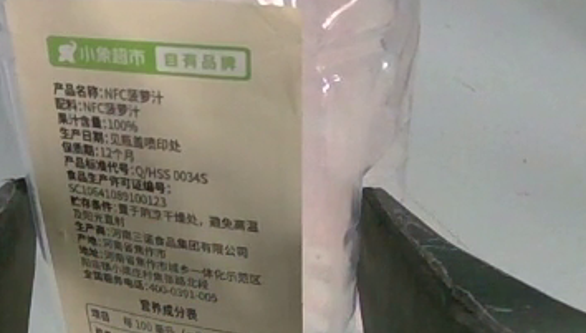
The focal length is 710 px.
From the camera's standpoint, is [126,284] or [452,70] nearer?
[126,284]

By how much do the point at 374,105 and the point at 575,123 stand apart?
0.326 feet

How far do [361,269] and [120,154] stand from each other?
51mm

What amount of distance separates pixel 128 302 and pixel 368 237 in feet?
0.16

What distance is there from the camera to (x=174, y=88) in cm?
12.1

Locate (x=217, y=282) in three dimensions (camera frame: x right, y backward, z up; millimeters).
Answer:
(-15, -137, -22)

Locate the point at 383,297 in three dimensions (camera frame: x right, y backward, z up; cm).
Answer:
(1.5, -12.3, -2.2)

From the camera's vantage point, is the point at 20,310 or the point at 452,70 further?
the point at 452,70

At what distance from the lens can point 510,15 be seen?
0.40 m

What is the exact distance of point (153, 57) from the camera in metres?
0.12

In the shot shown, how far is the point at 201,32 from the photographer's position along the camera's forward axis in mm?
117

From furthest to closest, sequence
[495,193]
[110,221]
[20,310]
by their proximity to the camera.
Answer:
[495,193] → [110,221] → [20,310]

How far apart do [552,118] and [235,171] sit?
0.29m

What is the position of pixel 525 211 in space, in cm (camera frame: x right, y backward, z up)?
(11.0, -35.6, -2.1)

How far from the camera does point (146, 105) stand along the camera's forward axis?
0.12 m

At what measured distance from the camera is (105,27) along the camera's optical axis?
12.0 centimetres

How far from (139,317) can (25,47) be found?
5.8cm

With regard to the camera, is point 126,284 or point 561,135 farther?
point 561,135

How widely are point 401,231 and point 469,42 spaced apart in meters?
0.29

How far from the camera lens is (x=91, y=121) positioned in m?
0.13

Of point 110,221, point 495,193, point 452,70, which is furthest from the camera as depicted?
point 452,70

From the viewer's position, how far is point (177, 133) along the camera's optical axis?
0.12 meters

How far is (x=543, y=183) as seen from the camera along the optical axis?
0.36m
